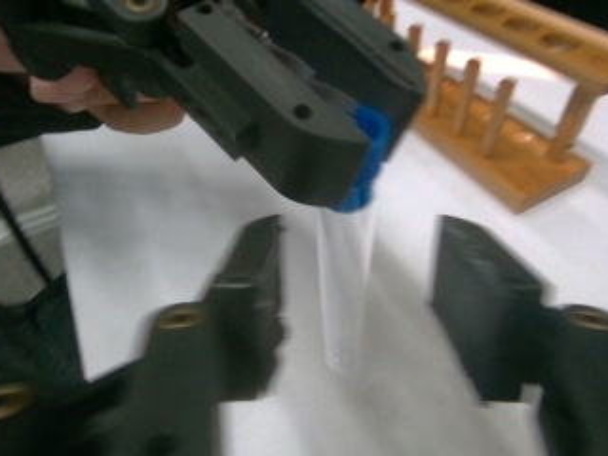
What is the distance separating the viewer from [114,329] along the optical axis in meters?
0.23

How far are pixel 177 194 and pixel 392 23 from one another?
0.782 ft

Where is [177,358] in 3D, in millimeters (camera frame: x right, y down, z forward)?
(-19, 20, 64)

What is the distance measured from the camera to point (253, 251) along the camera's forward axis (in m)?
0.09

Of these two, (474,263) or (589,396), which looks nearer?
(589,396)

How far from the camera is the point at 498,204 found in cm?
27.5

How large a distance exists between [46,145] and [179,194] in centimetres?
14.8

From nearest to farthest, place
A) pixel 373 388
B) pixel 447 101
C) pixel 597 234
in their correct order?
pixel 373 388
pixel 597 234
pixel 447 101

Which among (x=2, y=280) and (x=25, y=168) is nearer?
(x=2, y=280)

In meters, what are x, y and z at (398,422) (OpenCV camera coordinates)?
(0.044, 0.090, 0.189)

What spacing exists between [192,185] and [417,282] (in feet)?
0.58

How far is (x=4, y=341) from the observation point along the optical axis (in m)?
0.28

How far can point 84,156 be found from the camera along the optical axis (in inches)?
13.57

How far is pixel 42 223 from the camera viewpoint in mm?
1202

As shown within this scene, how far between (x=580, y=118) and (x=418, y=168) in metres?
0.10

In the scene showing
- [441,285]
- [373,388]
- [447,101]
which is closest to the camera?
[441,285]

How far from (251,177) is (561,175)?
21.5cm

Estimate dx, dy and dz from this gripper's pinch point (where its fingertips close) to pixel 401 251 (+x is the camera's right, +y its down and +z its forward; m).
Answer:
(0.048, 0.008, 0.143)

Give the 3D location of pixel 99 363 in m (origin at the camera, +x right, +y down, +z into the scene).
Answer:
(-0.107, 0.072, 0.221)

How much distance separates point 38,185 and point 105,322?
1336 millimetres

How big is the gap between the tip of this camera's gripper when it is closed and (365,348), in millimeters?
118

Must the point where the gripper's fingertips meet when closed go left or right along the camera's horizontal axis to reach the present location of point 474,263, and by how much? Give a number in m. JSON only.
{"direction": "right", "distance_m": 0.021}

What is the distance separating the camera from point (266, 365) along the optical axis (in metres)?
0.09

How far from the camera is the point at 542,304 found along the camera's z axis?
0.07 metres

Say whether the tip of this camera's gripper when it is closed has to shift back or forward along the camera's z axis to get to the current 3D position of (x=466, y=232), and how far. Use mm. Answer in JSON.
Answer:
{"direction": "back", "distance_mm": 19}

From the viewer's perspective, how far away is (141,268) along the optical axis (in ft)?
0.86
